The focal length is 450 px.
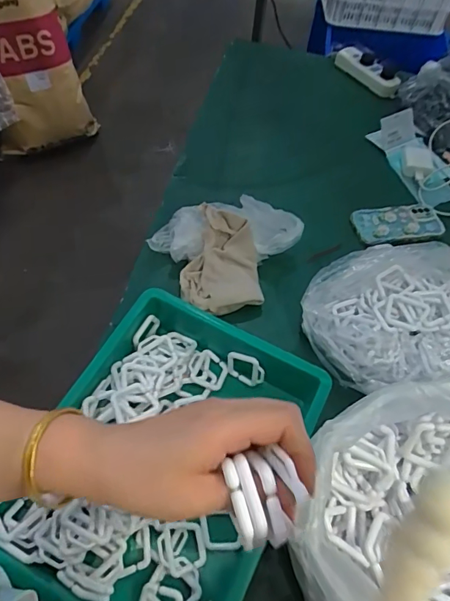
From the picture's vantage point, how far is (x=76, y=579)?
1.468 feet

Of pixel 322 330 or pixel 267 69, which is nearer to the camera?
pixel 322 330

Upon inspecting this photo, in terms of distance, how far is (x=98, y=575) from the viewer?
18.32 inches

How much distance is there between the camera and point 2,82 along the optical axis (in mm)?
1648

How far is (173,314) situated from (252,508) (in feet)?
1.23

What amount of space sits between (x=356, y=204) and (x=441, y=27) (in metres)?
1.85

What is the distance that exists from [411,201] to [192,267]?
44.3 cm

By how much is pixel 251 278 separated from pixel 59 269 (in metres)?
1.22

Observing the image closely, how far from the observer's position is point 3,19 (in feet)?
5.06

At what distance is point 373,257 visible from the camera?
1.994 feet

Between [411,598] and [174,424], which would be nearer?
[411,598]

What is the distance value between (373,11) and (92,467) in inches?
95.88

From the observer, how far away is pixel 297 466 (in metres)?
0.25

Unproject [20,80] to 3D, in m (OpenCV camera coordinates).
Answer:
(-0.751, -0.807, 1.660)

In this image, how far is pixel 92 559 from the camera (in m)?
0.49

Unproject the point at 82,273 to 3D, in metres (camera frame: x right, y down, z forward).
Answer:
(-0.549, -0.102, 1.738)

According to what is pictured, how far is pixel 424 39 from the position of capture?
216.2 cm

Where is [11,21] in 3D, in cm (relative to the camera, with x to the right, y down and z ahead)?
(-73.7, -96.1, 155.9)

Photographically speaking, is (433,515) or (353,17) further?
(353,17)

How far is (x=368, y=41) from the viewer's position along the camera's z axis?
2208 mm

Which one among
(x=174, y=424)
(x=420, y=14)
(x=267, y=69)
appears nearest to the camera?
(x=174, y=424)

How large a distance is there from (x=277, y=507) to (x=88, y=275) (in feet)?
5.28

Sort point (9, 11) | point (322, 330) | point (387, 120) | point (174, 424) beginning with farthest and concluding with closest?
point (9, 11)
point (387, 120)
point (322, 330)
point (174, 424)
